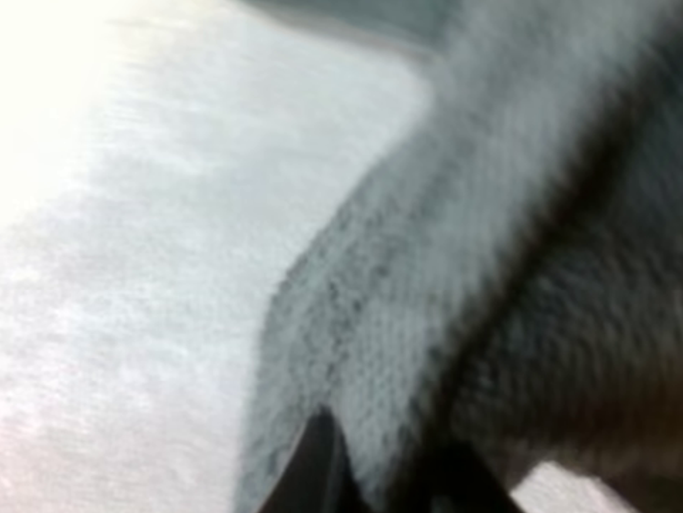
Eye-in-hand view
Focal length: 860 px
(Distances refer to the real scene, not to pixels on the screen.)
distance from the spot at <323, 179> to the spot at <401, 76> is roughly 4cm
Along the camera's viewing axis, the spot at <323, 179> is 29cm out.
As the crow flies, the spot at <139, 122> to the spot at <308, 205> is 10cm.
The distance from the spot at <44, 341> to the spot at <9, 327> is 3cm.
